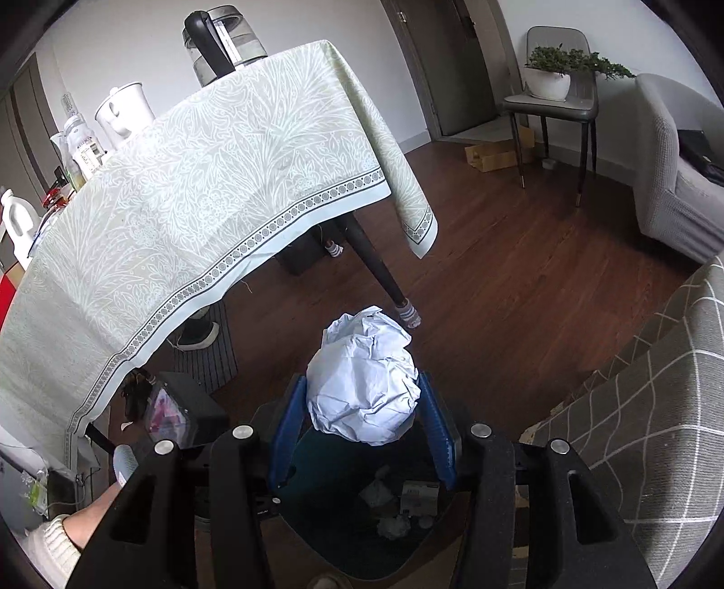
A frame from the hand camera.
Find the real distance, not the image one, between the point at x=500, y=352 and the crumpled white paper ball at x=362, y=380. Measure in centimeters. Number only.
64.3
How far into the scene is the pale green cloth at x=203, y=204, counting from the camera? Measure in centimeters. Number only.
31.7
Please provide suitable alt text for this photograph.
A gripper holds a crumpled white object above an open bin in a furnished room.
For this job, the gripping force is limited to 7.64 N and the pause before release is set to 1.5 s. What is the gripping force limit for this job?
7.64 N
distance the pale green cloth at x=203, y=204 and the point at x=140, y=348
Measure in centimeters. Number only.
27.0
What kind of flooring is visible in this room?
The room has a dark reddish-brown floor with a wood-like appearance.
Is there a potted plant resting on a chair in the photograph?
Yes, a green plant in a white pot rests on the seat of a chair.
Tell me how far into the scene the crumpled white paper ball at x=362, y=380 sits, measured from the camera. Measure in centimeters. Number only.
10.5
